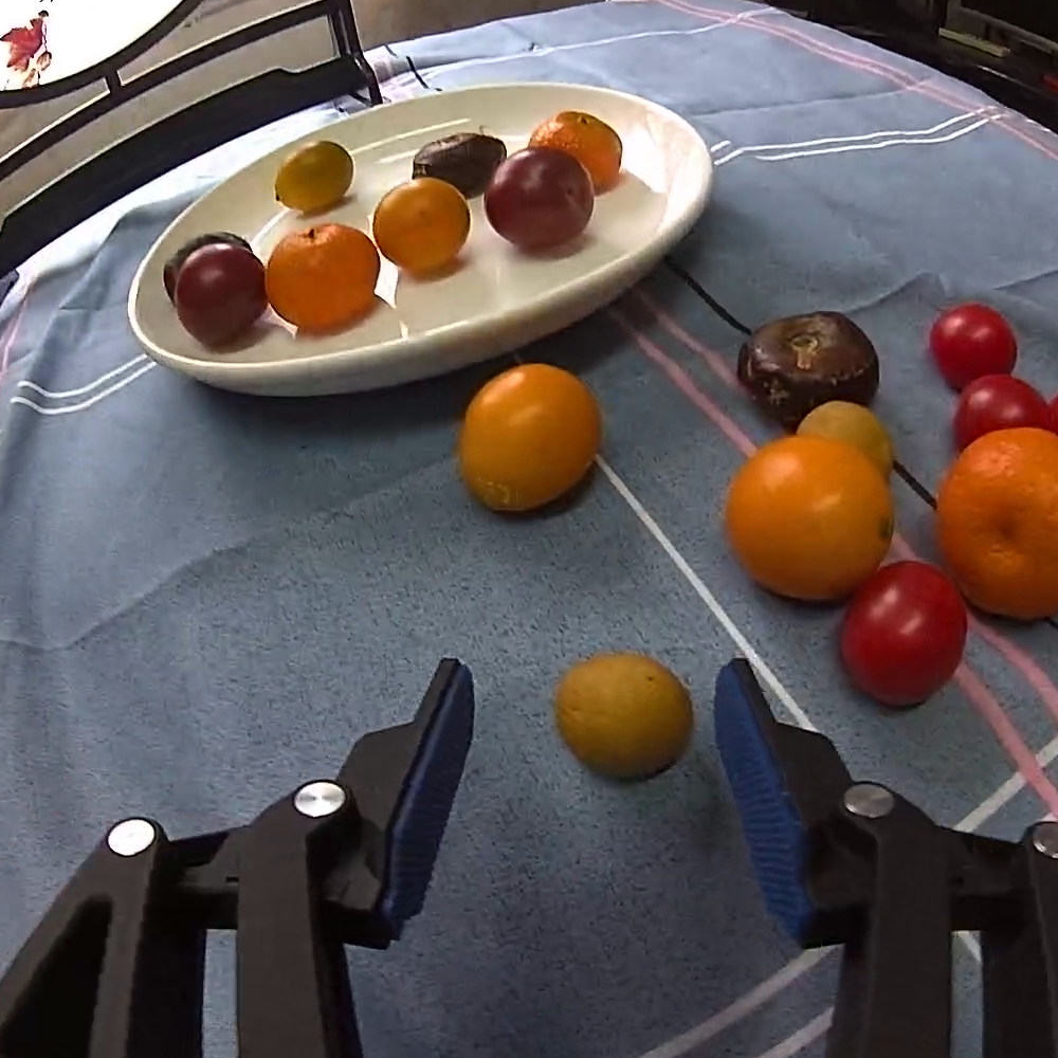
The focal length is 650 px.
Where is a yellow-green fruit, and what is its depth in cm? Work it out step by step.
Pixel: (621, 710)
Endpoints: (555, 716), (692, 716)
Size in the image = 692 - 555 = 137 px
True size ≈ 2.6 cm
Distance from the camera = focal length * true size / size in the image = 650 * 2.6 / 137 = 12.3 cm
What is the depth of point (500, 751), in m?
0.133
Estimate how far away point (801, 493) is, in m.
0.130
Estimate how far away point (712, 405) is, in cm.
19.2
